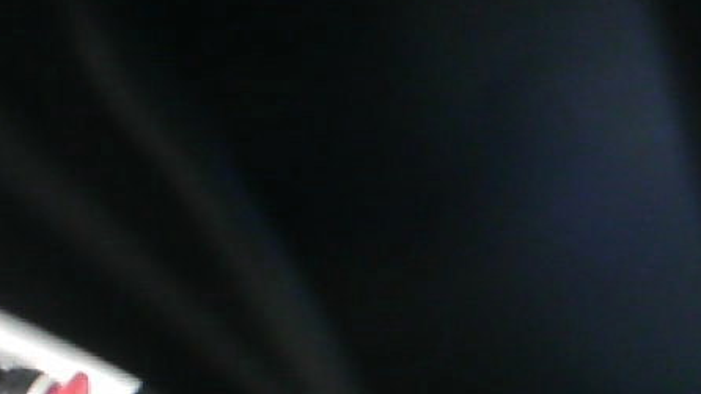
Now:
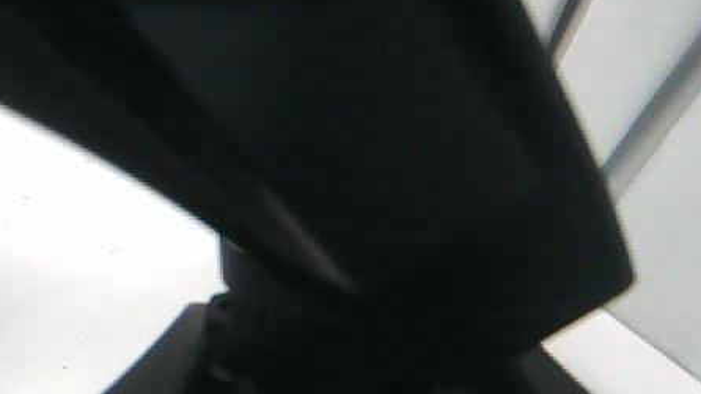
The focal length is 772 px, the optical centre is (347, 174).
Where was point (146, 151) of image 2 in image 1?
on the gripper
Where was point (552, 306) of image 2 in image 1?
on the gripper
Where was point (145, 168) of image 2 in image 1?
on the gripper
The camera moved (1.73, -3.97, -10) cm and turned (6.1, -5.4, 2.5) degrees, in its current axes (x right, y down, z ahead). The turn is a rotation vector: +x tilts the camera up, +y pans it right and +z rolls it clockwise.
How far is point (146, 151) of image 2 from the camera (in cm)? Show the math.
In image 1: it moves with the camera, so can't triangulate
Depth ≈ 6.2 cm
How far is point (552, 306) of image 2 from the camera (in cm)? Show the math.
In image 1: it moves with the camera, so can't triangulate
Depth ≈ 8.2 cm
